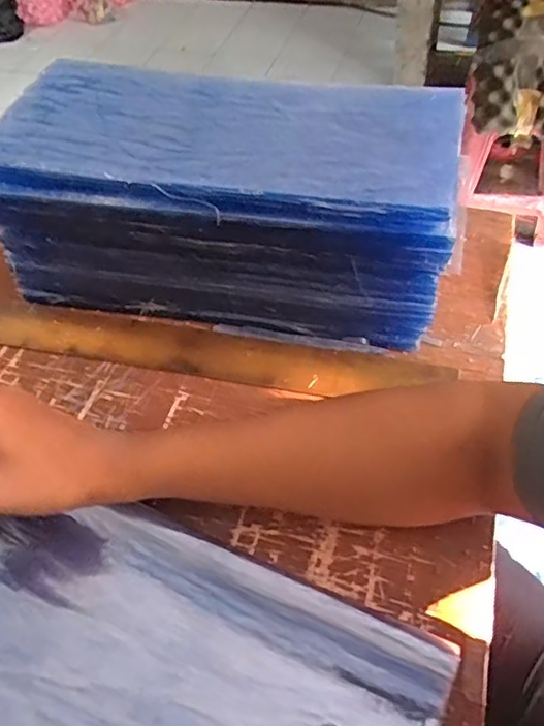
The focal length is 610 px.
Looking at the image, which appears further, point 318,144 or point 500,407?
point 318,144

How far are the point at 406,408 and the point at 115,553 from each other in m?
0.219

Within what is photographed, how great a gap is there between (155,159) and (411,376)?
0.269 meters

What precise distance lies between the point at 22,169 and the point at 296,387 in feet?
0.901

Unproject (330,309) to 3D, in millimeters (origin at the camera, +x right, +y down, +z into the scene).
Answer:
(50, -45, 506)

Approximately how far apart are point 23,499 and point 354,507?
0.684ft

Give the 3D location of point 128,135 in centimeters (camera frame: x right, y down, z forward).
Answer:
(-11.5, -18.2, 48.4)

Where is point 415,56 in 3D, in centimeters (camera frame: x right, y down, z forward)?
(45.9, -98.2, 188.3)

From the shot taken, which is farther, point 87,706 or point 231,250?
point 231,250

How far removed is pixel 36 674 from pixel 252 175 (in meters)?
0.354

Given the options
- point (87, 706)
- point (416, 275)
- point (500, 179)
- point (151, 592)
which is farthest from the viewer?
point (500, 179)

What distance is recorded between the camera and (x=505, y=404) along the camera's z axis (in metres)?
0.398

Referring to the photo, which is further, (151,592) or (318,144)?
(318,144)

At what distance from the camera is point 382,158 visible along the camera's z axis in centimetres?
43.7

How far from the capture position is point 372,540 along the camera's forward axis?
431mm

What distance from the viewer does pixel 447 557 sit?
42.2 centimetres

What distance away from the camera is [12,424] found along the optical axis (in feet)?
1.273

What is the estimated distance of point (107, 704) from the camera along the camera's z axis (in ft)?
1.203

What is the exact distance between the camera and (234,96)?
515 mm

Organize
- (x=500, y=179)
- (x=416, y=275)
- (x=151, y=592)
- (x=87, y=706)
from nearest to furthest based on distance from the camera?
1. (x=87, y=706)
2. (x=151, y=592)
3. (x=416, y=275)
4. (x=500, y=179)

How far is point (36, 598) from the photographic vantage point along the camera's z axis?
40.6cm

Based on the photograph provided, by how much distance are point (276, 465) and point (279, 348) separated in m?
0.154

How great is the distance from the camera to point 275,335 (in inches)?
21.35
